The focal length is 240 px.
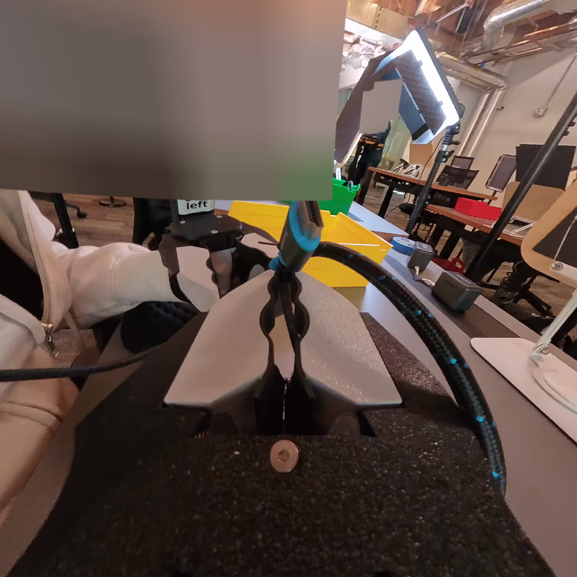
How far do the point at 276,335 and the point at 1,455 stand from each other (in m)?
0.262

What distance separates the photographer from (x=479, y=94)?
460.7 cm

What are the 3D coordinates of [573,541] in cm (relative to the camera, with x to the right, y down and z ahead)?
(24.3, 21.5, 20.6)

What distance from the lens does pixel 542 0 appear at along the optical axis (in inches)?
100.41

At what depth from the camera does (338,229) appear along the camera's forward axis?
2.072 ft

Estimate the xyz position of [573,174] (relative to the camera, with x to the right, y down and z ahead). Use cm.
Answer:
(291.4, -116.4, 247.8)

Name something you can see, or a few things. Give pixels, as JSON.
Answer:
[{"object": "braided cable", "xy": [288, 312]}]

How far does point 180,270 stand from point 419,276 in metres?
0.618

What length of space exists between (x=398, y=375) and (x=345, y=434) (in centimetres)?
2.6

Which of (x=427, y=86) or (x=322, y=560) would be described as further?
(x=427, y=86)

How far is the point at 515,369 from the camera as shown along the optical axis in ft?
1.248

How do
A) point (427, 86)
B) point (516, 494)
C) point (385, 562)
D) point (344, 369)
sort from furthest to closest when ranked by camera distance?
1. point (427, 86)
2. point (516, 494)
3. point (344, 369)
4. point (385, 562)

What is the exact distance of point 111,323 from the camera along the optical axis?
0.328 m

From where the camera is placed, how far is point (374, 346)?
0.081 meters

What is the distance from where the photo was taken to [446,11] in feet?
12.262

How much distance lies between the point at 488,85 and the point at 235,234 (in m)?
6.471

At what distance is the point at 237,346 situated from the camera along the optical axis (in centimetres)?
8.0

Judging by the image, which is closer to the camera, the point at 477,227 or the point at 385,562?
the point at 385,562
